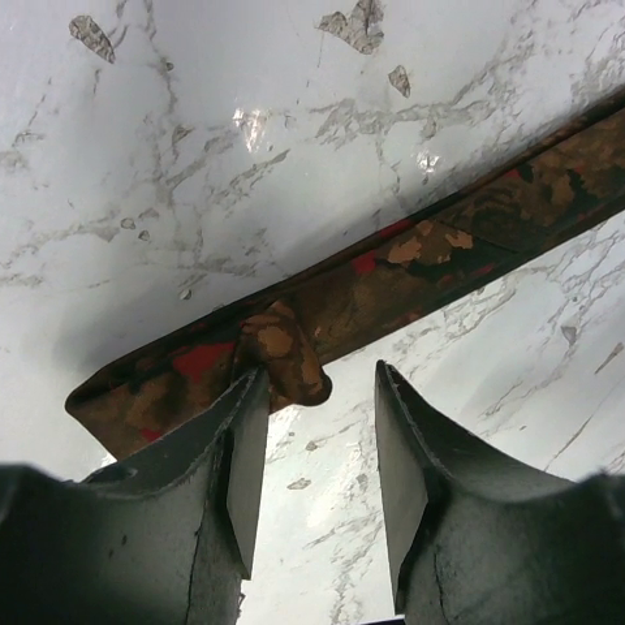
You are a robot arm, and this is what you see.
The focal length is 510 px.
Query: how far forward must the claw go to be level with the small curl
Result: approximately 0.2 inches
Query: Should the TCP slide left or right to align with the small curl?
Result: left
